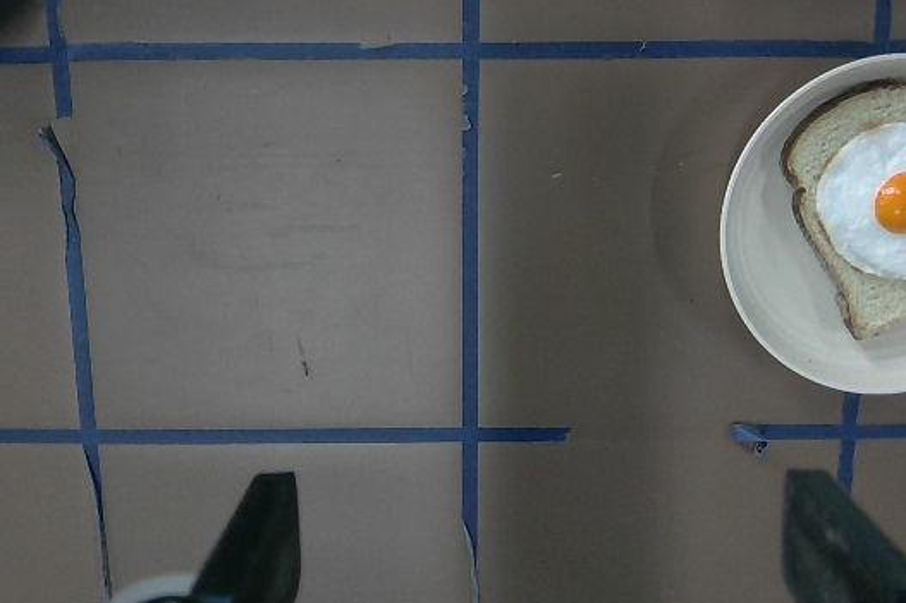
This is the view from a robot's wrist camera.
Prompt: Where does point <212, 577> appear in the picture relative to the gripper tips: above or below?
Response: Point <212, 577> appears below the gripper tips in the picture.

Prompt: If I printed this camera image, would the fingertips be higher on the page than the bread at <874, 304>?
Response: No.

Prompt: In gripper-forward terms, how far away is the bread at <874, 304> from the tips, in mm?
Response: Close to 311 mm.

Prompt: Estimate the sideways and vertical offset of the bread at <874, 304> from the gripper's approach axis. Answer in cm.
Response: It's 22.7 cm to the right and 3.5 cm down.

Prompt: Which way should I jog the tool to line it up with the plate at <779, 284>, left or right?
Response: Right, no doubt.

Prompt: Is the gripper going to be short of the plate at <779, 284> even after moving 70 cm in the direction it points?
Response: No

